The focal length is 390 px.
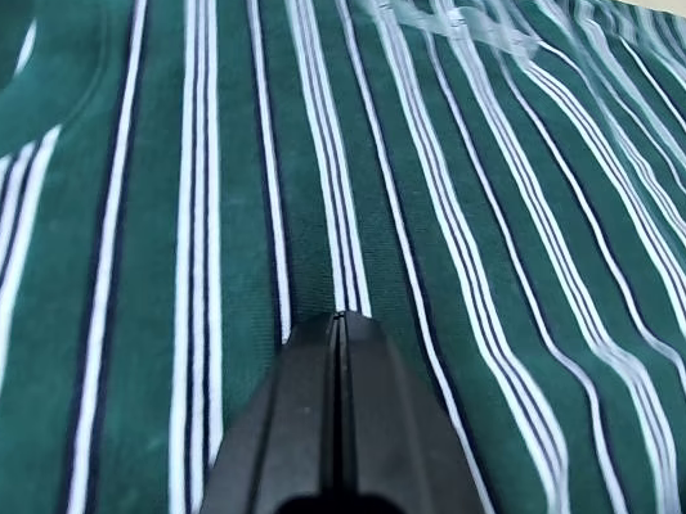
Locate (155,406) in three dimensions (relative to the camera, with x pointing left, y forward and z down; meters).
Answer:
(0.041, 0.085, 0.033)

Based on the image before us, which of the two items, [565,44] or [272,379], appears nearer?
[272,379]

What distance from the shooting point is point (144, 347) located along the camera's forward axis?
0.298 feet

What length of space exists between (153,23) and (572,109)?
7.18 inches

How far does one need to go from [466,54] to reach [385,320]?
0.146 meters

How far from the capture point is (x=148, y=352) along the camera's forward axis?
3.56 inches

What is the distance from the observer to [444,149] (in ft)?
0.503

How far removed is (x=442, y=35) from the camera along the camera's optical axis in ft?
0.627

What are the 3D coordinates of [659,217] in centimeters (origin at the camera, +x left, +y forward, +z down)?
(-13.7, 16.7, -1.7)

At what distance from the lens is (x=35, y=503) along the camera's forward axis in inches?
2.90

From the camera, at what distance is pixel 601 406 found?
0.111 meters

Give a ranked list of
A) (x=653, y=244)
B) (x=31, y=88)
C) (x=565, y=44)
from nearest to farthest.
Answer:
1. (x=31, y=88)
2. (x=653, y=244)
3. (x=565, y=44)

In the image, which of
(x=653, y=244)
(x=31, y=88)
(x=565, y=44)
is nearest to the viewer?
(x=31, y=88)

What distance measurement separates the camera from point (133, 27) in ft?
0.453

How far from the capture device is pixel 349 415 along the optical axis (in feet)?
0.205

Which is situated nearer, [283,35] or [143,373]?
[143,373]

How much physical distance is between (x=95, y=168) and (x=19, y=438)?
69mm

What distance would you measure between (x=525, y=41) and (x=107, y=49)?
0.195m

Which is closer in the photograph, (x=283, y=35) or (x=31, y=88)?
(x=31, y=88)

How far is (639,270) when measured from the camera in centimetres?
14.8

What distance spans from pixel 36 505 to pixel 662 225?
225 millimetres

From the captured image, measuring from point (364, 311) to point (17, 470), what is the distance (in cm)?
8.3

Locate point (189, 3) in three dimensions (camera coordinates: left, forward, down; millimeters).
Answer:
(56, 149, -93)
